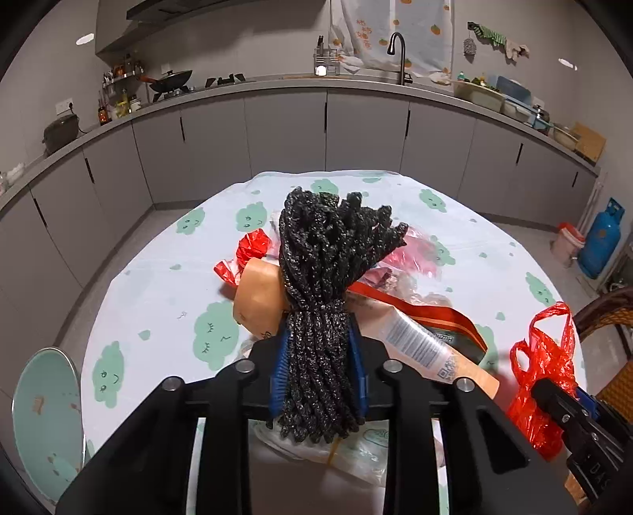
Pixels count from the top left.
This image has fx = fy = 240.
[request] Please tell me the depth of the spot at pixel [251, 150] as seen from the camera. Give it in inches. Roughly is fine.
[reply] 48 inches.
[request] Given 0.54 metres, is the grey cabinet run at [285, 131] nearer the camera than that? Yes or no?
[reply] No.
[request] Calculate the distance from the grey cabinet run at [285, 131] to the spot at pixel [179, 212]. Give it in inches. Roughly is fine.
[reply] 36 inches.
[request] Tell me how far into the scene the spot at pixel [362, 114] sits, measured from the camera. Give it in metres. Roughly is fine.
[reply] 1.05 metres.
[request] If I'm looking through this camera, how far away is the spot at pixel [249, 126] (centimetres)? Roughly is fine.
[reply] 112 centimetres.
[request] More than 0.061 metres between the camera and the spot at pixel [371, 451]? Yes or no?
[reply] Yes.
